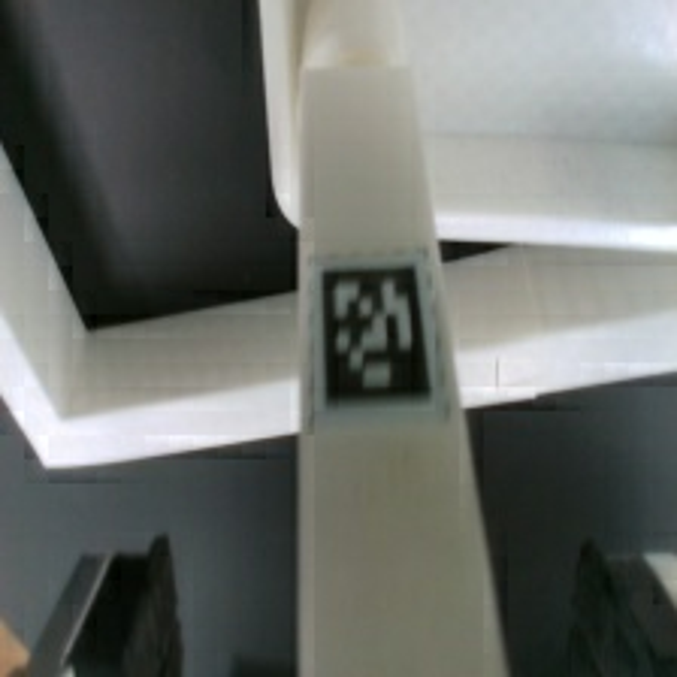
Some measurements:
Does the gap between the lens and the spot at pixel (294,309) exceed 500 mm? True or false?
false
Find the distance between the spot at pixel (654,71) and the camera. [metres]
0.164 m
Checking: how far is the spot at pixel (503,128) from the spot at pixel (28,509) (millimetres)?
307 mm
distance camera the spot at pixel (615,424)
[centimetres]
25.3 cm
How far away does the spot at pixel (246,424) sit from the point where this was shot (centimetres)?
20.9 cm
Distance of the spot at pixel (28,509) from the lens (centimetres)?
30.4 cm
